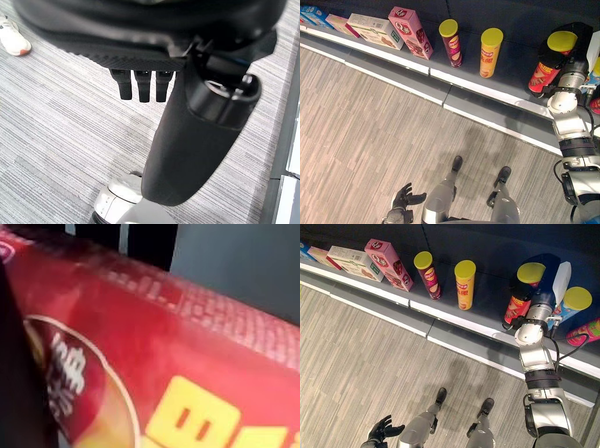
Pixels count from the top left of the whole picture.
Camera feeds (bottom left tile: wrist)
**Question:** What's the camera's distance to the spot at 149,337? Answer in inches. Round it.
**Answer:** Around 3 inches.

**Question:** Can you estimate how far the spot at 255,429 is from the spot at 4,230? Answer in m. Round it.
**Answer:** It's about 0.08 meters.

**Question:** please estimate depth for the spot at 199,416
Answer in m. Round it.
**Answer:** About 0.08 meters from the camera.

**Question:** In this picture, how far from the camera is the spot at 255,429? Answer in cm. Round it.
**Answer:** The depth is 8 centimeters.

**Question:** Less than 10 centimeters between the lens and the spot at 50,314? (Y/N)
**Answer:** Y.

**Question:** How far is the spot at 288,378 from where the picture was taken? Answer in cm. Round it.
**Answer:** It's roughly 8 centimeters from the lens.

